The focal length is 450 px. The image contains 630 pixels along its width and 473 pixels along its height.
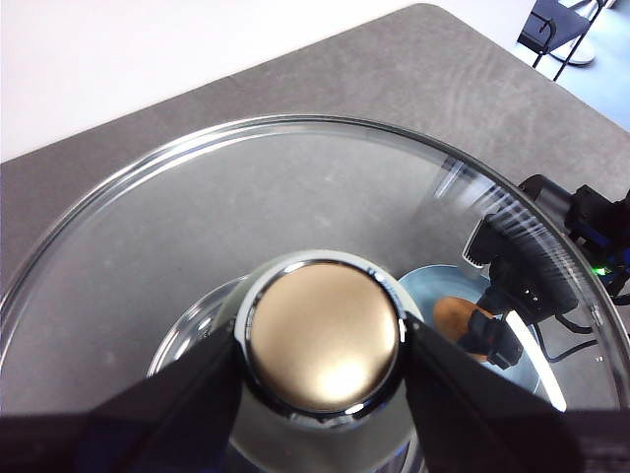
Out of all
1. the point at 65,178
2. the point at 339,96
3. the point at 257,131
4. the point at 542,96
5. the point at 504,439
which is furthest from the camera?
the point at 542,96

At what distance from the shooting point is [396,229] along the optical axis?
559 mm

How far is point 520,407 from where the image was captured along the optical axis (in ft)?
0.262

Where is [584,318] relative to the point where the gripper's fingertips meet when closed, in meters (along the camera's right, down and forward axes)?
(0.105, 0.006, 0.047)

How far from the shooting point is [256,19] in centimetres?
76.7

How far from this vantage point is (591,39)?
257.6cm

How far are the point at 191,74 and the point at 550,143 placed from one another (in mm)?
642

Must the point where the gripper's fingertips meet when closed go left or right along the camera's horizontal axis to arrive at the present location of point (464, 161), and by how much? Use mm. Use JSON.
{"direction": "right", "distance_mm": 64}

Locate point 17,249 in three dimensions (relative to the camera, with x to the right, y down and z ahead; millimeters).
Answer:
(-383, 16, 564)

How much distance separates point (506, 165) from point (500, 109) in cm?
14.4

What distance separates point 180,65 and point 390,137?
62.1cm

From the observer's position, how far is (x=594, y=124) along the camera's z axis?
2.795 feet

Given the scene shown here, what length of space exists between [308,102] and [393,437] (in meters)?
0.734

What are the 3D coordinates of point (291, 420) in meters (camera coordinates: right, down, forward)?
(-0.007, 0.041, 0.100)

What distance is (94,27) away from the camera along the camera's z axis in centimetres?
59.7

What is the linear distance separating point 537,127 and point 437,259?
16.46 inches

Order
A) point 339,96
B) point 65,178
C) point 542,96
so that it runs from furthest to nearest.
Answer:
1. point 542,96
2. point 339,96
3. point 65,178

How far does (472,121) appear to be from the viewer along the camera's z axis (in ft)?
2.679

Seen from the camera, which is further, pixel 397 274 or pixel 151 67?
pixel 151 67

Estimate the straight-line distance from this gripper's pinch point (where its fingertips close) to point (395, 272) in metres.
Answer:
0.459

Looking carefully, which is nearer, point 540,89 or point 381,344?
point 381,344

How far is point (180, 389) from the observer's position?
0.087 meters

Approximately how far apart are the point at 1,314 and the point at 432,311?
0.481 meters

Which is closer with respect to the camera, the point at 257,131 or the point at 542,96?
the point at 257,131

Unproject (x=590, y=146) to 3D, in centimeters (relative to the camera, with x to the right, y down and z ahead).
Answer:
(48.5, -16.5, 81.5)

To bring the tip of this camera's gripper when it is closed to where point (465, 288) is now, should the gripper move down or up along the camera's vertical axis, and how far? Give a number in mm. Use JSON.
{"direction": "down", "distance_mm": 35}

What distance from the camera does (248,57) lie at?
81.4 cm
